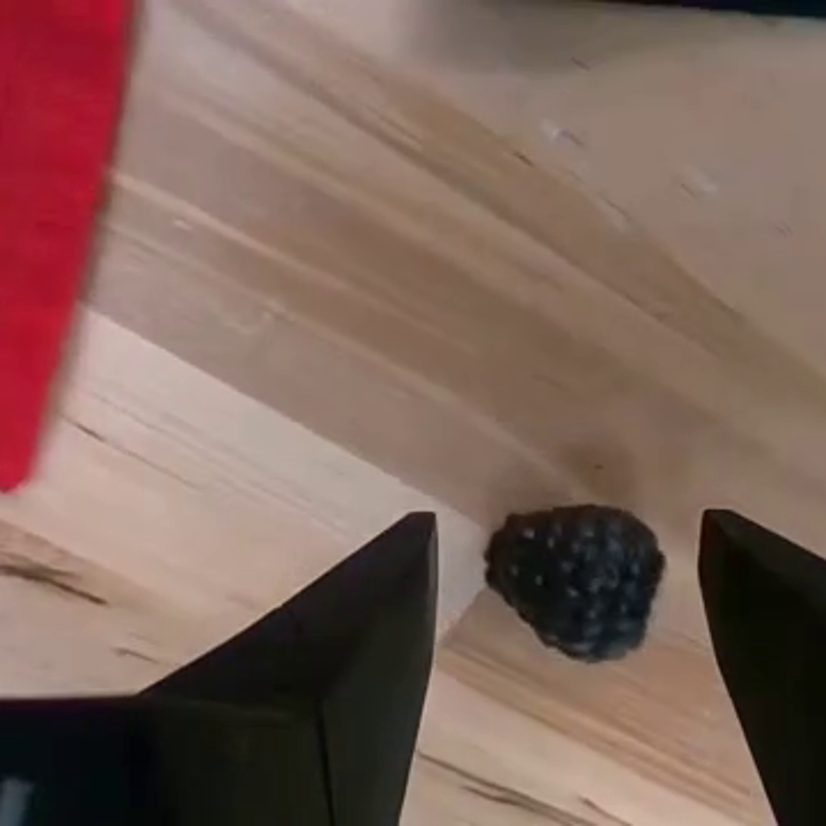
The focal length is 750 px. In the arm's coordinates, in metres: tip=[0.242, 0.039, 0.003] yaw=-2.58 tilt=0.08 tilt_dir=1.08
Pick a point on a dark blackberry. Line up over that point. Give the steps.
Dark blackberry: at (577, 583)
Where the gripper would land: (580, 518)
Error right in the picture ≈ 0.000 m
Error up in the picture ≈ -0.009 m
Picture right, in the arm's axes = (cos(yaw), sin(yaw)) = (cos(-2.58), sin(-2.58)) = (-0.846, -0.533)
Picture up, in the arm's axes = (-sin(yaw), cos(yaw)) = (0.533, -0.846)
Move = error right × picture right + error up × picture up = 0.000 × (-0.846, -0.533) + (-0.009) × (0.533, -0.846) = (-0.005, 0.008) m
Target = tip + move = (0.242, 0.039) + (-0.005, 0.008) = (0.237, 0.047) m
Length of the move = √((-0.005)² + 0.008²) = 0.009 m
Lined up to begin with (within 0.02 m)? 0.009 < 0.02, so yes
